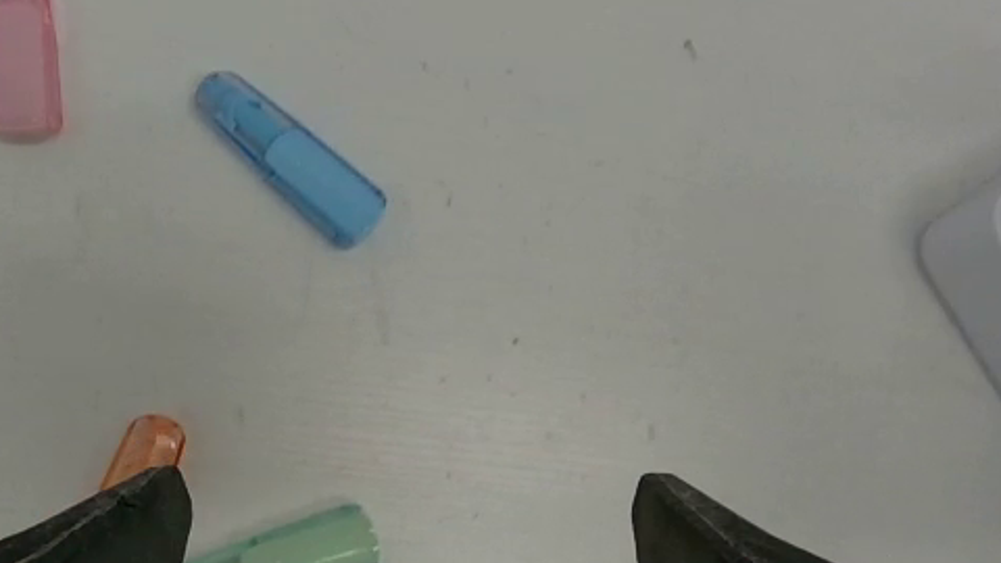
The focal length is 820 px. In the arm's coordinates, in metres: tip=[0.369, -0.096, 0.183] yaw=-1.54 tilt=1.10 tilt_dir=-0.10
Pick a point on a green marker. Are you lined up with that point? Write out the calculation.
Green marker: at (330, 547)
Going straight down, the gripper lands at: (318, 527)
Gap right in the picture ≈ 0.005 m
Gap up in the picture ≈ -0.007 m
Picture right, in the arm's axes = (cos(yaw), sin(yaw)) = (cos(-1.54), sin(-1.54)) = (0.031, -1.000)
Picture up, in the arm's axes = (-sin(yaw), cos(yaw)) = (1.000, 0.031)
Move = gap right × picture right + gap up × picture up = 0.005 × (0.031, -1.000) + (-0.007) × (1.000, 0.031) = (-0.007, -0.005) m
New position = tip + move = (0.369, -0.096) + (-0.007, -0.005) = (0.362, -0.101) m
Distance to move = √((-0.007)² + (-0.005)²) = 0.009 m
Lined up (within 0.02 m)? 0.009 < 0.02, so yes
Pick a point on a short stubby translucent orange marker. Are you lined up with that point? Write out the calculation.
Short stubby translucent orange marker: at (153, 441)
Going straight down, the gripper lands at: (318, 527)
Gap right in the picture ≈ -0.059 m
Gap up in the picture ≈ 0.029 m
Picture right, in the arm's axes = (cos(yaw), sin(yaw)) = (cos(-1.54), sin(-1.54)) = (0.031, -1.000)
Picture up, in the arm's axes = (-sin(yaw), cos(yaw)) = (1.000, 0.031)
Move = gap right × picture right + gap up × picture up = -0.059 × (0.031, -1.000) + 0.029 × (1.000, 0.031) = (0.027, 0.060) m
New position = tip + move = (0.369, -0.096) + (0.027, 0.060) = (0.396, -0.036) m
Distance to move = √(0.027² + 0.060²) = 0.066 m
Lined up (within 0.02 m)? 0.066 ≥ 0.02, so no
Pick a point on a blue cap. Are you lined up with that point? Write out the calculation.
Blue cap: at (338, 201)
Going straight down, the gripper lands at: (318, 527)
Gap right in the picture ≈ 0.003 m
Gap up in the picture ≈ 0.122 m
Picture right, in the arm's axes = (cos(yaw), sin(yaw)) = (cos(-1.54), sin(-1.54)) = (0.031, -1.000)
Picture up, in the arm's axes = (-sin(yaw), cos(yaw)) = (1.000, 0.031)
Move = gap right × picture right + gap up × picture up = 0.003 × (0.031, -1.000) + 0.122 × (1.000, 0.031) = (0.122, 0.001) m
New position = tip + move = (0.369, -0.096) + (0.122, 0.001) = (0.491, -0.095) m
Distance to move = √(0.122² + 0.001²) = 0.122 m
Lined up (within 0.02 m)? 0.122 ≥ 0.02, so no
